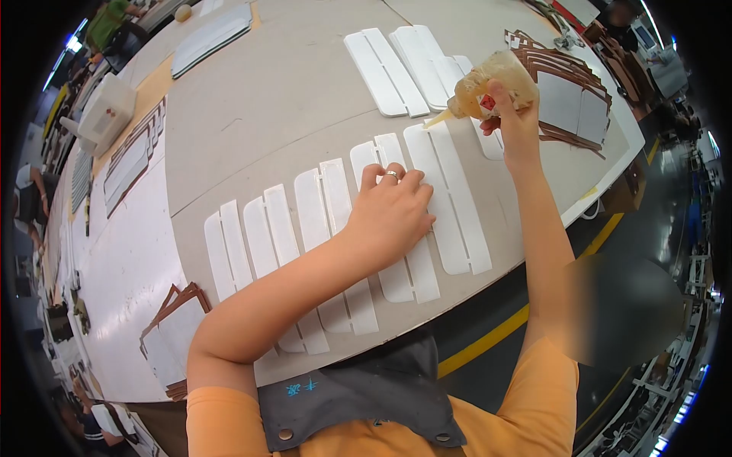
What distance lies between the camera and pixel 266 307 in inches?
7.43

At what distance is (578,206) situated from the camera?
0.975ft

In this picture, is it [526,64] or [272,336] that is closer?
[272,336]

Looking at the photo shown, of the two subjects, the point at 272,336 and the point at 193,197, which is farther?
the point at 193,197

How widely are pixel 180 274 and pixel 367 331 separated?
1.018ft

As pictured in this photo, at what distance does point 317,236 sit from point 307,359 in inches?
6.46

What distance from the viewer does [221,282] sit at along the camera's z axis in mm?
283

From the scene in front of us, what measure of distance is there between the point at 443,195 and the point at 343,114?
18.4 cm

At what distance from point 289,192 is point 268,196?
3.1cm

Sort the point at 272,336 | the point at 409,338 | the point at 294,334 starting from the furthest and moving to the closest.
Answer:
the point at 409,338, the point at 294,334, the point at 272,336

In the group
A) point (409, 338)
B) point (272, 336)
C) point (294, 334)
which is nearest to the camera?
point (272, 336)

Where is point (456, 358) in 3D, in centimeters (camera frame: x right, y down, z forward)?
(43.2, 61.9, 102.1)

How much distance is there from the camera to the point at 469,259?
0.29 meters

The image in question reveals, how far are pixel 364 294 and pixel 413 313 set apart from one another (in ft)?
0.22

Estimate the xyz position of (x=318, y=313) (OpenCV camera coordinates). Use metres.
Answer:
(-0.067, 0.095, 0.280)

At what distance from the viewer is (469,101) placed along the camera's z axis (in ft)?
0.70

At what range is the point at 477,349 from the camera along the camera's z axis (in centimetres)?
101.0

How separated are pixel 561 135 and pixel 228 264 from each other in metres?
0.62

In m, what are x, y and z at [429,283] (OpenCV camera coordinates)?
(0.073, 0.059, 0.285)

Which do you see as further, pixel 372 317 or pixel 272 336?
pixel 372 317

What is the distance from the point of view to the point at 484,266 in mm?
287

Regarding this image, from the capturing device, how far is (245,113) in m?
0.31

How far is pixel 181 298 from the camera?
0.27 metres
